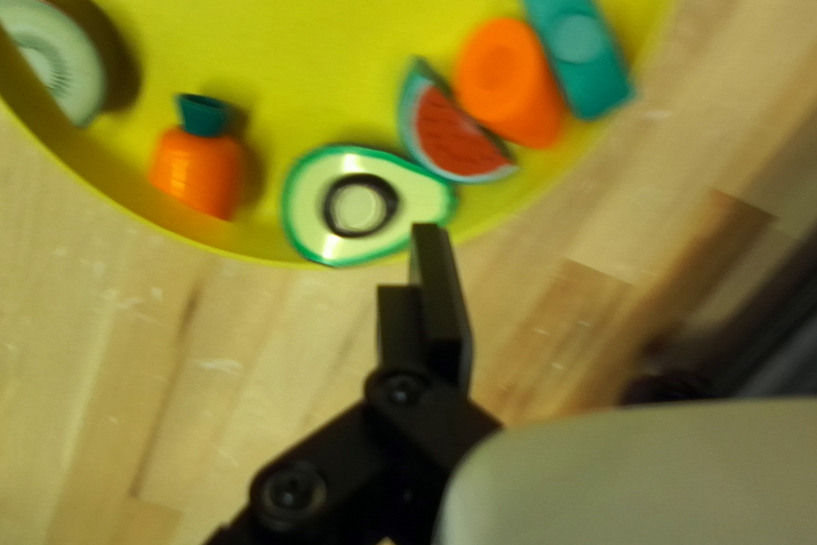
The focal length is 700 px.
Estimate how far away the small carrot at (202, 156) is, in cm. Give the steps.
True size ≈ 4.0 cm
Endpoints: (187, 205), (220, 101)
Apparent size = √((220 − 187)² + (205 − 101)²) = 109 px
Depth = focal length × true size ÷ apparent size = 700 × 4.0 ÷ 109 = 25.7 cm
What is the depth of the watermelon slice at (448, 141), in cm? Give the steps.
True size ≈ 4.7 cm
Endpoints: (402, 91), (487, 182)
Apparent size = √((487 − 402)² + (182 − 91)²) = 125 px
Depth = focal length × true size ÷ apparent size = 700 × 4.7 ÷ 125 = 26.3 cm
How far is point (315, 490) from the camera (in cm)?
9.2
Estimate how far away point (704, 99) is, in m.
0.272
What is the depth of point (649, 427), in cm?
7.6
